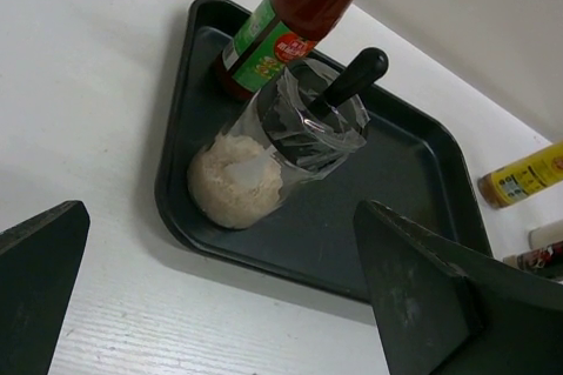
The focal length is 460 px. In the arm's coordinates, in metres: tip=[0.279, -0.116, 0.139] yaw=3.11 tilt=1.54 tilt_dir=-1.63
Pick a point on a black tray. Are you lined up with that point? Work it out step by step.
Black tray: at (410, 168)
Going straight down, the gripper lands at: (87, 317)
Gap right in the picture ≈ 0.301 m
Gap up in the picture ≈ 0.204 m
Picture right, in the arm's axes = (cos(yaw), sin(yaw)) = (cos(3.11), sin(3.11)) = (-1.000, 0.032)
Picture up, in the arm's axes = (-sin(yaw), cos(yaw)) = (-0.032, -1.000)
Move = gap right × picture right + gap up × picture up = 0.301 × (-1.000, 0.032) + 0.204 × (-0.032, -1.000) = (-0.308, -0.194) m
New position = tip + move = (0.279, -0.116) + (-0.308, -0.194) = (-0.029, -0.310) m
Length of the move = √((-0.308)² + (-0.194)²) = 0.364 m
Lined up (within 0.02 m)? 0.364 ≥ 0.02, so no
